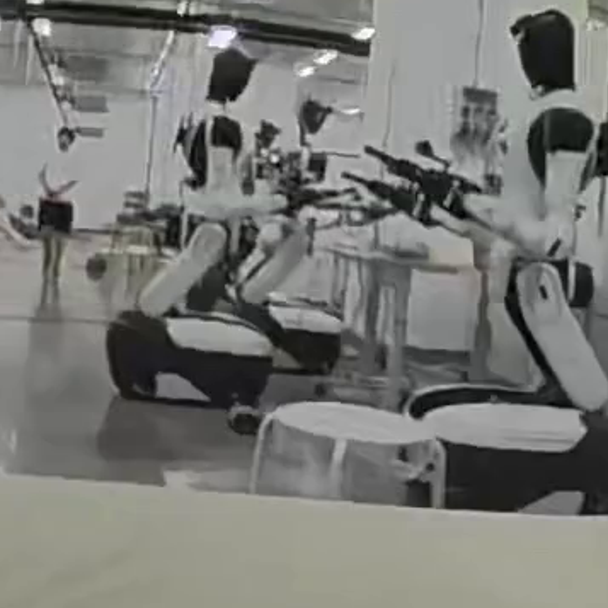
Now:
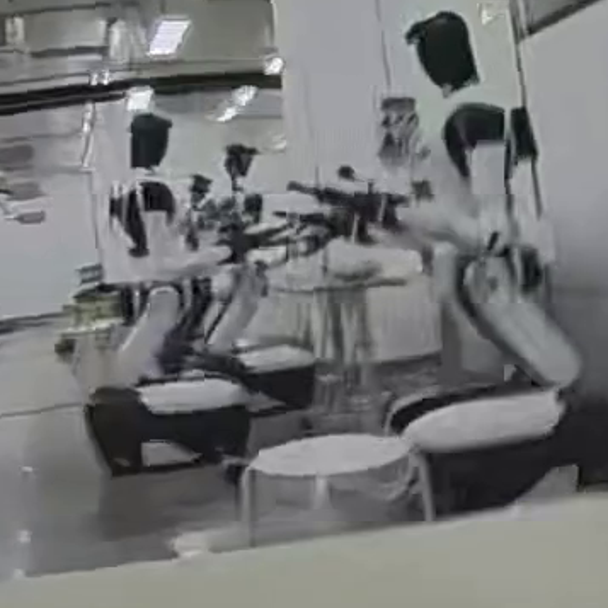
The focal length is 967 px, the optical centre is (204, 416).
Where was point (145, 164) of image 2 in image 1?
[221, 99]
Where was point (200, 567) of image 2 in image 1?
[202, 506]
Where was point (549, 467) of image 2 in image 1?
[556, 486]
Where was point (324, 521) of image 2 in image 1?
[331, 488]
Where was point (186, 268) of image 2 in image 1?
[238, 210]
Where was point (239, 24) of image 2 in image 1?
out of view
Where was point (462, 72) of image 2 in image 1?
[558, 76]
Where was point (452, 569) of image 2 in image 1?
[467, 564]
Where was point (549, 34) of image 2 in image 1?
out of view
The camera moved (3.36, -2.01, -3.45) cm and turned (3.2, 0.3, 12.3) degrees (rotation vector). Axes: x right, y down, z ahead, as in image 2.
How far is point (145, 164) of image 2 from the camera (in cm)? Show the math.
Same point in image 1: (221, 99)
Lens distortion: too large to triangulate
Depth: about 421.0 cm
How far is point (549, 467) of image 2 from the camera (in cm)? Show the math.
Same point in image 1: (556, 486)
Lens distortion: too large to triangulate
Depth: about 272.1 cm
